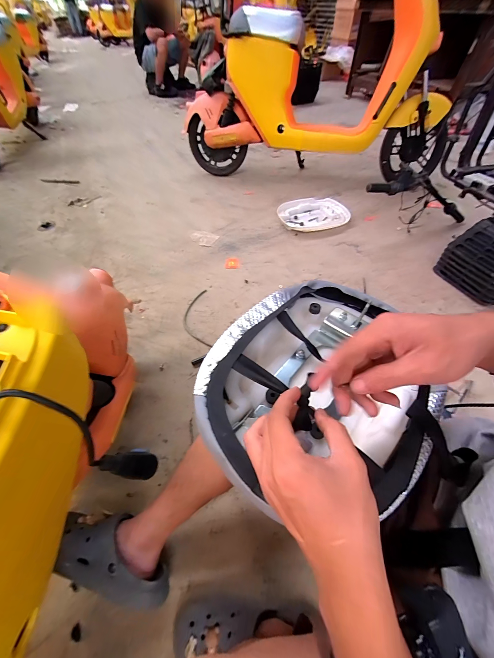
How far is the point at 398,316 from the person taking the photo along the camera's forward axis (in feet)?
0.728

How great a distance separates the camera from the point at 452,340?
0.201 metres

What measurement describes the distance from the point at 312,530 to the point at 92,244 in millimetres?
1448

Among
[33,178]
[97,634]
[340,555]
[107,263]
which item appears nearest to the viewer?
[340,555]

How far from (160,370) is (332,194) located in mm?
1450

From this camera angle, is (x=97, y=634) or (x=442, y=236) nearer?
(x=97, y=634)

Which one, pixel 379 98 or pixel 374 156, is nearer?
pixel 379 98

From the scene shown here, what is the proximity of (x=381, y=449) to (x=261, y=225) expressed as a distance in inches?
47.78

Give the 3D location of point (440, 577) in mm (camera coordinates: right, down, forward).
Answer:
(196, 253, 260)

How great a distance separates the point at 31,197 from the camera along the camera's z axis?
60.90 inches

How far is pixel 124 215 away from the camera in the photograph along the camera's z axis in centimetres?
142.4

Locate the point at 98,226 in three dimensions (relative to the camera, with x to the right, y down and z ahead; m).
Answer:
(-0.795, -0.548, 1.370)

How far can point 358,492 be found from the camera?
0.596 ft

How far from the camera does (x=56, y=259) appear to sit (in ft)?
3.600

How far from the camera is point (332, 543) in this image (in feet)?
0.546

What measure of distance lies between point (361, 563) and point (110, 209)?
1.773m

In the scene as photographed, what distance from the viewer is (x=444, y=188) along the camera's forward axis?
1554 millimetres

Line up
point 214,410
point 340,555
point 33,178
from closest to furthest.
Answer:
point 340,555 < point 214,410 < point 33,178

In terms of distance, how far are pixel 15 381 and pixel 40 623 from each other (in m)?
0.625

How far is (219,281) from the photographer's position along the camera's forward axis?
106.4 cm

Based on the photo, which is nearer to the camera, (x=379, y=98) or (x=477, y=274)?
(x=477, y=274)

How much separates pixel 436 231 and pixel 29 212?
7.159 ft

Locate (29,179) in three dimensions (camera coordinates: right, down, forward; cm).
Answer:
(-143.9, -99.2, 169.5)
